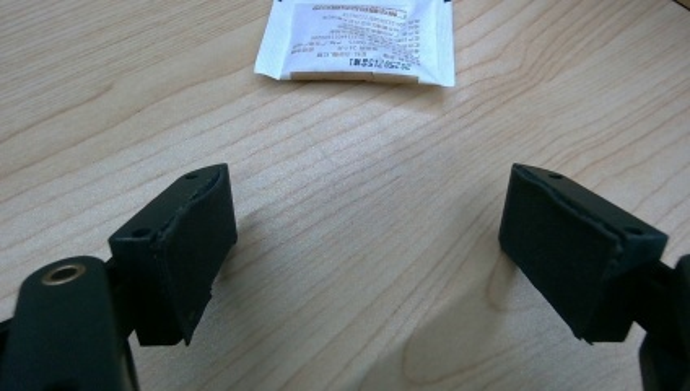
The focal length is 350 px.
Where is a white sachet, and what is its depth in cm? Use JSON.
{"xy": [358, 39], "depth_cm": 12.5}
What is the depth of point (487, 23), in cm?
13.9
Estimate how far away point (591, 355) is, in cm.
8.9
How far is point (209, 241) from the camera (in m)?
0.08
